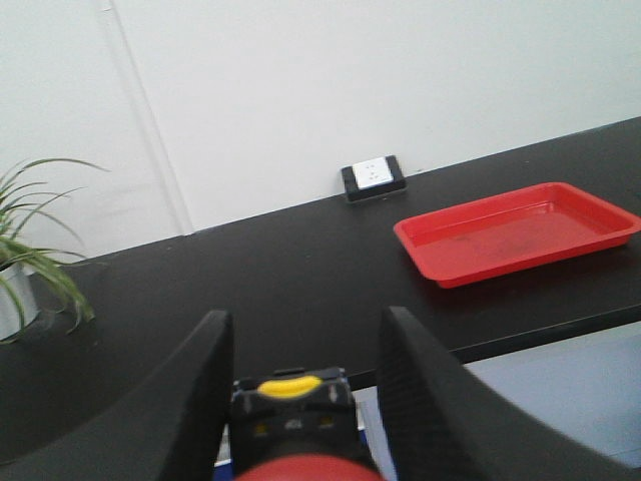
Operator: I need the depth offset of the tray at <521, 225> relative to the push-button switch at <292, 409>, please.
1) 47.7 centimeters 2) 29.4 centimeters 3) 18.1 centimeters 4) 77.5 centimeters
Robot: 4
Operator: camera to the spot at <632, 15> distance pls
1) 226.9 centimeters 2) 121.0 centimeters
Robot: 2
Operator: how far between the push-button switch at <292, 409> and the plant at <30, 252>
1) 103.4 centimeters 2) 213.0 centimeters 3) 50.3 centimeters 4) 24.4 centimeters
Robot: 1
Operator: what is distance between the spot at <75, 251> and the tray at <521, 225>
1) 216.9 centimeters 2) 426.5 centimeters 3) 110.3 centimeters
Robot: 3
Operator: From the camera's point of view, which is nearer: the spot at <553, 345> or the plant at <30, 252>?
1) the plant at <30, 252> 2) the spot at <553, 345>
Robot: 2
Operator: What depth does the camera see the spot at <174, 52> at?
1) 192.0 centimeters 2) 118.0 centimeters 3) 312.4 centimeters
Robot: 2
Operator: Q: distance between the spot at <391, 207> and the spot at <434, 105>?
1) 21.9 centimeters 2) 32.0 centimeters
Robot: 2
